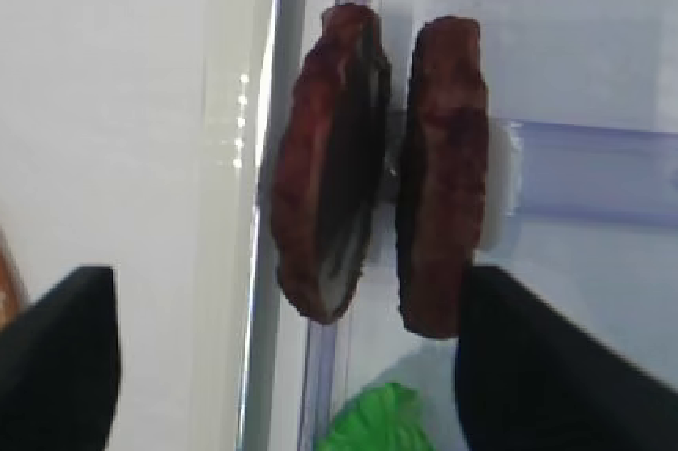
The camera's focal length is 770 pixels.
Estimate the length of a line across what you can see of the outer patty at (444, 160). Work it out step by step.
Physical size: about 8.6 cm
Endpoints: (430, 338), (456, 17)
Size in pixels = sqrt((456 - 430)^2 + (338 - 17)^2) = 322 px
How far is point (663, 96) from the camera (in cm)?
26.3
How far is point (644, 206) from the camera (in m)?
0.27
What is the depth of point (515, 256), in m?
0.27
